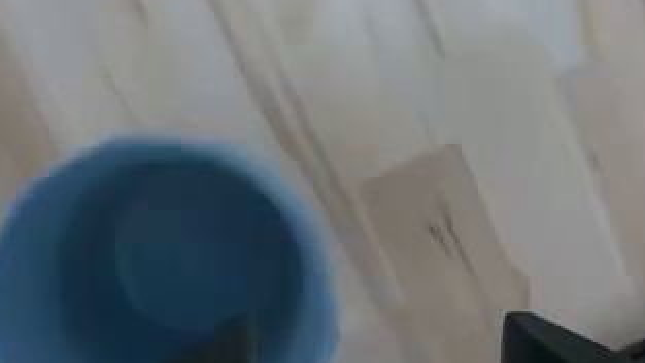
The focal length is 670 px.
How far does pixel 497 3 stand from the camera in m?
0.260

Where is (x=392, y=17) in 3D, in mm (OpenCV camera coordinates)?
(26, -62, 258)

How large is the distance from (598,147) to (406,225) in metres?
0.082

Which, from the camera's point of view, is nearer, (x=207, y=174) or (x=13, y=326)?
(x=13, y=326)

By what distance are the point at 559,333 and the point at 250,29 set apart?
0.188 meters

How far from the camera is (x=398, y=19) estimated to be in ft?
0.848

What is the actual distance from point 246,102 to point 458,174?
8.7 cm

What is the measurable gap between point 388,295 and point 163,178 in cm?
9.9

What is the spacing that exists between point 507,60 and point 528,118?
0.024m

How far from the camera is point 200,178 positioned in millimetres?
255

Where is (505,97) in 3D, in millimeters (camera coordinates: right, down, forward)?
(71, -32, 263)

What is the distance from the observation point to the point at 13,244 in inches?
6.75

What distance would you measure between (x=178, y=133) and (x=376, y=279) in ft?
0.313

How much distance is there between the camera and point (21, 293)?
0.181 meters

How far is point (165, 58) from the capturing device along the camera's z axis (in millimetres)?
254

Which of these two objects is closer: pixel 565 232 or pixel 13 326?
pixel 13 326

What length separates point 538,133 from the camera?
10.43 inches

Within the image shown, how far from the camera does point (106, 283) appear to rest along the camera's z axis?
9.63 inches

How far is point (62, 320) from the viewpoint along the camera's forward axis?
206mm

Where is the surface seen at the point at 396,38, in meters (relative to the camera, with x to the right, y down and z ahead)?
(0.028, -0.054, 0.259)
